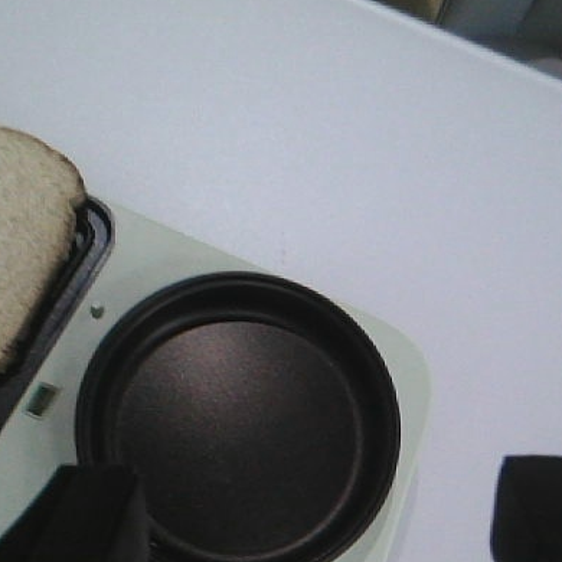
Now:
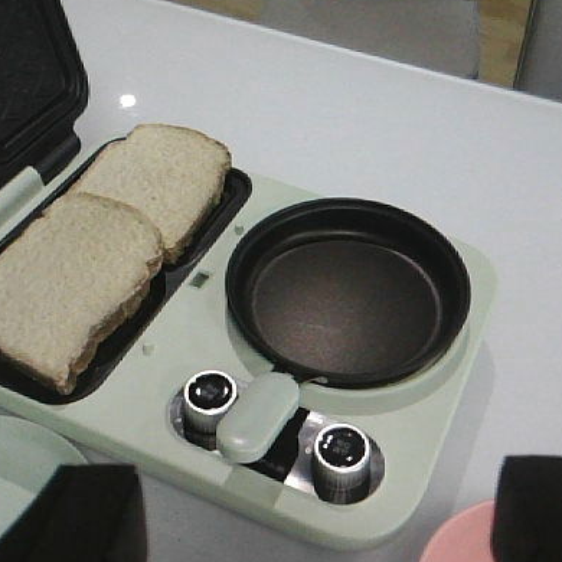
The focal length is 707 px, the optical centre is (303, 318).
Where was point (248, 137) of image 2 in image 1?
[115, 99]
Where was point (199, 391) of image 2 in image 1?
out of view
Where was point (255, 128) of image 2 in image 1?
[125, 84]
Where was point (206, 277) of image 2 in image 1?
[51, 394]
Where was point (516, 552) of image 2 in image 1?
on the gripper
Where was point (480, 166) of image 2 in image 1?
[415, 159]
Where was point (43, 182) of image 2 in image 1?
out of view
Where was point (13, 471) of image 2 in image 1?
out of view
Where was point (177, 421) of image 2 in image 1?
out of view
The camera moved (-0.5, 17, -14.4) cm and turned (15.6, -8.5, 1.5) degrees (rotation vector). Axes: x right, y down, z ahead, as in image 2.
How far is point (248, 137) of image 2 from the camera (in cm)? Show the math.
In image 1: (115, 99)
Lens distortion: small
With the camera's turn undone = (115, 99) rotated by (-15.6, 8.5, -1.5) degrees = (227, 305)
Shift in y = 305 − 137 = 168 px
Pixels from centre = 305 − 318 = -13 px
Depth = (focal length × move down − pixels from centre × move ahead) / shift = (707 × 17 − (-13) × (-14.4)) / 168 = (12019 − 187.2) / 168 = 11831.8 / 168 = 70.4 cm
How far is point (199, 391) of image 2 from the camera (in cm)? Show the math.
In image 1: out of view, so can't triangulate
Depth ≈ 41.3 cm
